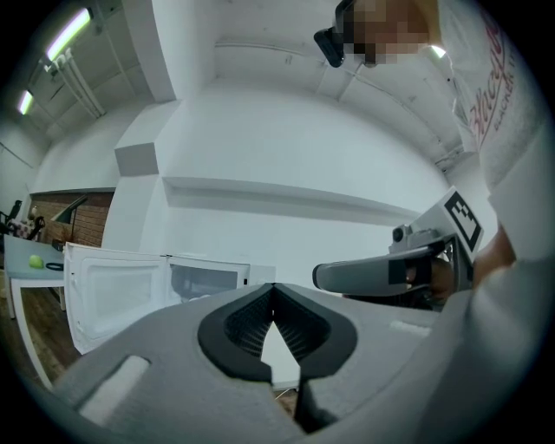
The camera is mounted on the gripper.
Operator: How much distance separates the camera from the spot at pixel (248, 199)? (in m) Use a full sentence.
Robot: The range from the camera to the spot at pixel (248, 199) is 0.906 m.
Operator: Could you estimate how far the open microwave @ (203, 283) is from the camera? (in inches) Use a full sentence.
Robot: In this image, the depth of the open microwave @ (203, 283) is roughly 25.4 in.
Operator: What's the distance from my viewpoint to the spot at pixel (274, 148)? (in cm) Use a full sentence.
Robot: The distance from the camera to the spot at pixel (274, 148) is 87.6 cm.
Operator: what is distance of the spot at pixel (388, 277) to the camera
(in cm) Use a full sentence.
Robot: The distance between the lens and the spot at pixel (388, 277) is 8.1 cm.
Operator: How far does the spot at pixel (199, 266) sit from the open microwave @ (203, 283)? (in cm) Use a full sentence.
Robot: The Euclidean distance from the open microwave @ (203, 283) to the spot at pixel (199, 266) measures 29.8 cm.
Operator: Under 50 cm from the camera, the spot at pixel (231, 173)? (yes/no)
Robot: no
